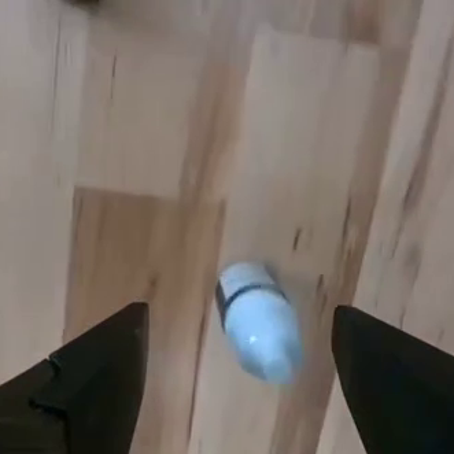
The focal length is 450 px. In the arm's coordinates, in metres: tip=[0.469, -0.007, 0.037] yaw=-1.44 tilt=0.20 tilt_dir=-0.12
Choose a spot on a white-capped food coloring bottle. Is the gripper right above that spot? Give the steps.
White-capped food coloring bottle: pixel (255, 318)
Where the gripper would land: (250, 328)
Offset right in the image ≈ 0.001 m
Offset up in the image ≈ 0.005 m
Image right, in the arm's axes = (cos(yaw), sin(yaw)) = (cos(-1.44), sin(-1.44)) = (0.130, -0.991)
Image up, in the arm's axes = (-sin(yaw), cos(yaw)) = (0.991, 0.130)
Move = offset right × image right + offset up × image up = 0.001 × (0.130, -0.991) + 0.005 × (0.991, 0.130) = (0.005, 0.000) m
Target = tip + move = (0.469, -0.007) + (0.005, 0.000) = (0.474, -0.007) m
Distance to move = √(0.005² + 0.000²) = 0.005 m
Lined up (within 0.02 m)? 0.005 < 0.02, so yes
